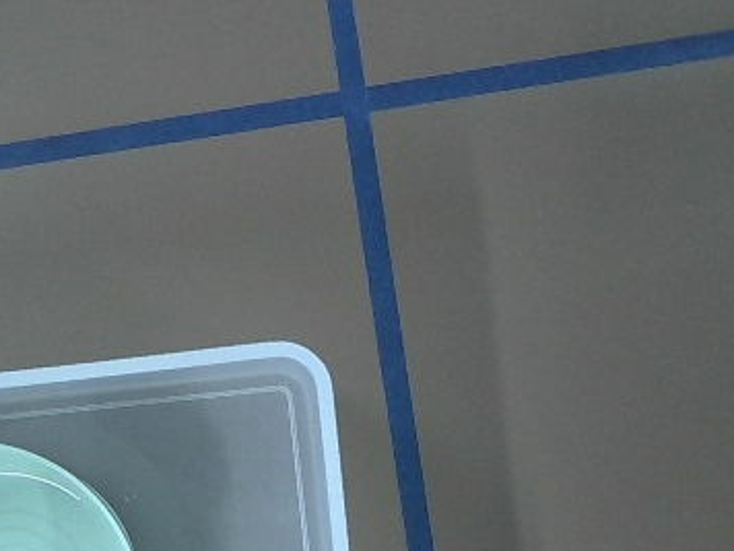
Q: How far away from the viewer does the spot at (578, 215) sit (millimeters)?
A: 376
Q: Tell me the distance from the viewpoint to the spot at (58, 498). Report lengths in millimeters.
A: 356
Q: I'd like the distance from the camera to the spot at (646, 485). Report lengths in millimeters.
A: 369
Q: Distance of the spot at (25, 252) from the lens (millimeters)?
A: 365
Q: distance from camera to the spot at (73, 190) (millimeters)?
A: 367
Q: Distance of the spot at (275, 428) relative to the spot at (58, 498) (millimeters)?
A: 88
